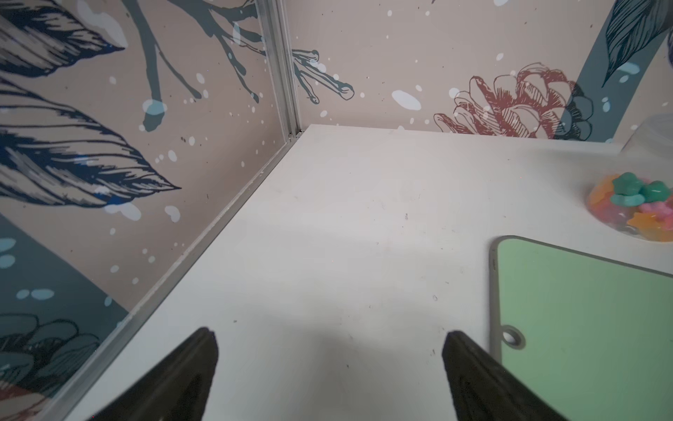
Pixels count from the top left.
The pale green rectangular cutting board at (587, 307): left or right of the hand?
Answer:
right
